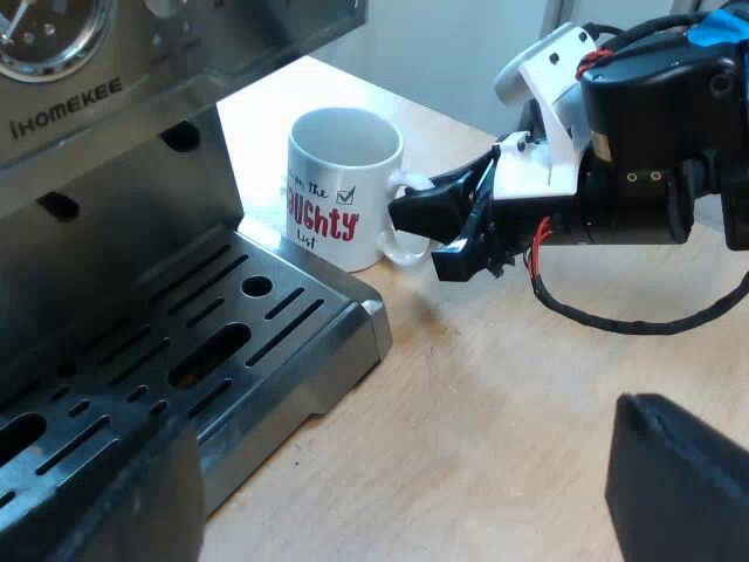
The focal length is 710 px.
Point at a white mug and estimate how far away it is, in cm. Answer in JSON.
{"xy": [342, 187], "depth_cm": 46.0}
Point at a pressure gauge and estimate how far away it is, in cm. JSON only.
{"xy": [47, 29], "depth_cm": 19.9}
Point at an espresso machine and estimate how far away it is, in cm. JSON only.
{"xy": [82, 105], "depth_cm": 21.8}
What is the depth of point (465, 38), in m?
1.339
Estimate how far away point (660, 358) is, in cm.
49.4
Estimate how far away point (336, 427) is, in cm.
43.3
